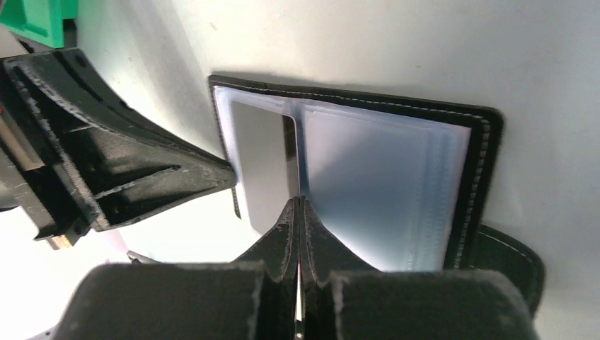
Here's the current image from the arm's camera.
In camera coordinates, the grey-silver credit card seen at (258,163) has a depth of 17.6 cm.
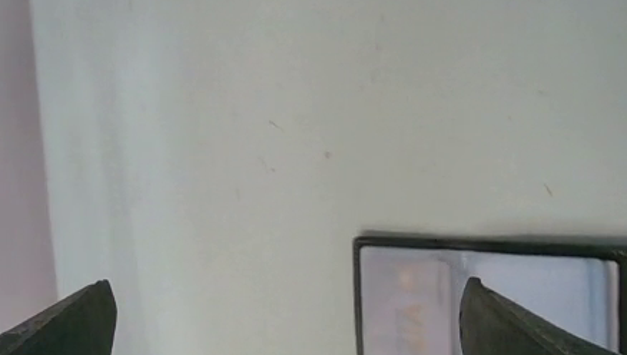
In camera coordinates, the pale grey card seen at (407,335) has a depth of 32.0 cm.
